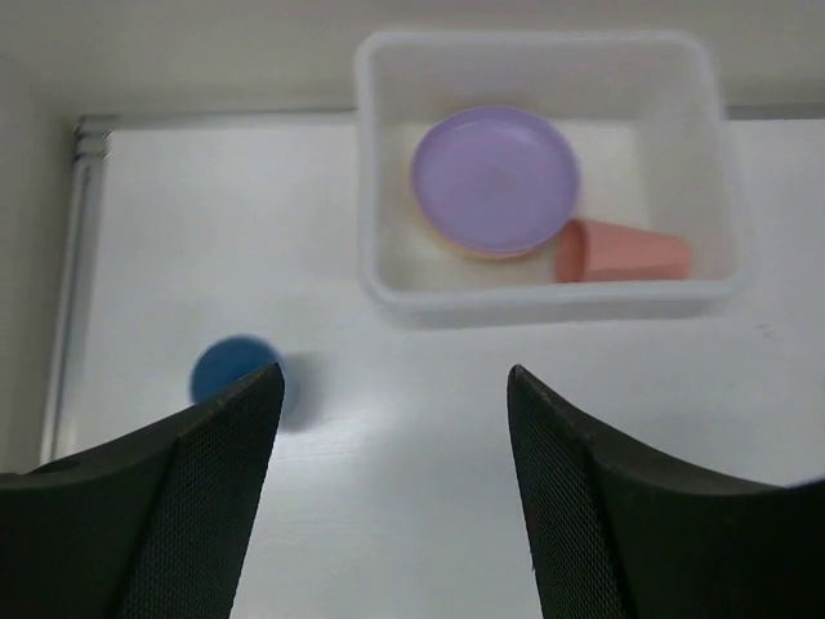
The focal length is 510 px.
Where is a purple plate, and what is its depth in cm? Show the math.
Pixel: (494, 170)
Opposite edges: (413, 181), (579, 181)
Size in the image = 579 - 413 = 166 px
True size ≈ 19.5 cm
Distance from the camera = focal length * true size / size in the image = 510 * 19.5 / 166 = 59.9 cm
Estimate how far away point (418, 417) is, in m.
0.566
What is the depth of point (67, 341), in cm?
57.9
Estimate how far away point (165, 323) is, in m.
0.581
